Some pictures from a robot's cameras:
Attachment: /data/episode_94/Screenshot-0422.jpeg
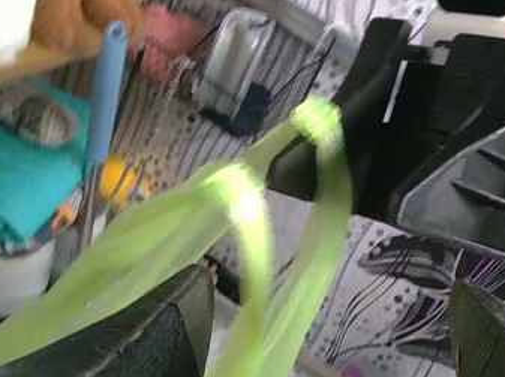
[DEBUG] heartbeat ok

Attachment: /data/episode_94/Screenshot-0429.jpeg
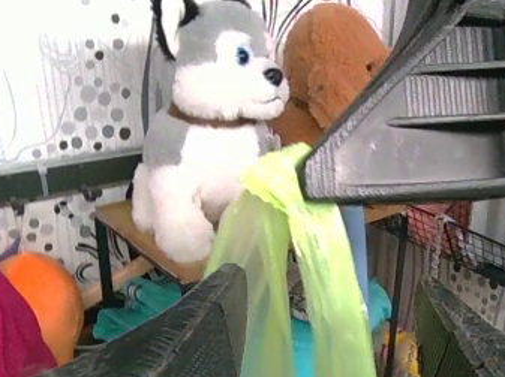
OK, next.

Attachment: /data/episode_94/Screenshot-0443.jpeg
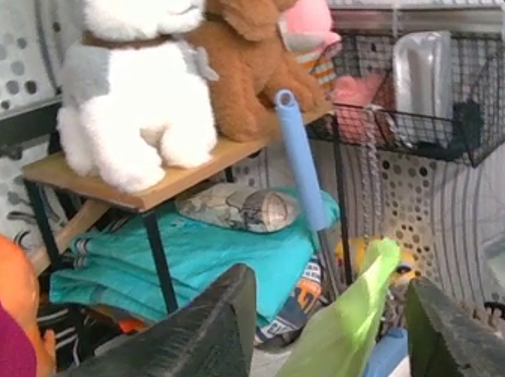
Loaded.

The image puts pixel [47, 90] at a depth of seventy centimetres.
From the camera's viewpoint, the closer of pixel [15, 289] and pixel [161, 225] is pixel [15, 289].
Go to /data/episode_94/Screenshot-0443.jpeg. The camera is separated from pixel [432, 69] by sixty-five centimetres.
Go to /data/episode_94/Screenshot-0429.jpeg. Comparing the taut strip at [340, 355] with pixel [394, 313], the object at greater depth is pixel [394, 313].
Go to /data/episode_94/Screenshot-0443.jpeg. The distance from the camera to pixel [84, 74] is fifty-four centimetres.
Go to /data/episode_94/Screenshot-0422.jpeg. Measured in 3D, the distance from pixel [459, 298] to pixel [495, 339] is three centimetres.
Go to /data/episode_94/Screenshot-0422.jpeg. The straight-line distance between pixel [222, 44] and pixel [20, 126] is twenty-five centimetres.
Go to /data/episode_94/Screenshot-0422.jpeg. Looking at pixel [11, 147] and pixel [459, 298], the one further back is pixel [11, 147].
